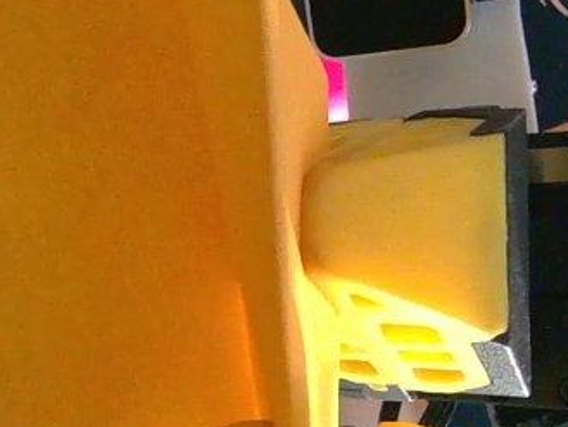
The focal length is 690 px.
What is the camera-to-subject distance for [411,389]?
14.5cm

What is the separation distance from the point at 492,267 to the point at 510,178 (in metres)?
0.015

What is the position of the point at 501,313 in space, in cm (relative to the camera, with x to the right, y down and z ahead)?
(3.3, 1.5, 10.3)

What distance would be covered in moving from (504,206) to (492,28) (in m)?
0.092

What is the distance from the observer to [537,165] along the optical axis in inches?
6.63

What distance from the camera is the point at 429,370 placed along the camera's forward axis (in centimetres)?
13.2

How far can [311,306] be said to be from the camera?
10.2 centimetres

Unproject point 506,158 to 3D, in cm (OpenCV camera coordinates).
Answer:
(3.5, -0.9, 10.6)

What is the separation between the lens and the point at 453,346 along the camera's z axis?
11.1cm

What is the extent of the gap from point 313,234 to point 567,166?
0.097 meters

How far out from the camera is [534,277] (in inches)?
6.35

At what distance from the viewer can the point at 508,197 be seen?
10.6 cm

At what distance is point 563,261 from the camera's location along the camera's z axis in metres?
0.159

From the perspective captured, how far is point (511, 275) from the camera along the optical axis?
0.106 meters

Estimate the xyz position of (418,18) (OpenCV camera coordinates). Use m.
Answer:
(0.035, -0.050, 0.173)

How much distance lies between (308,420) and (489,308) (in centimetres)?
3.2
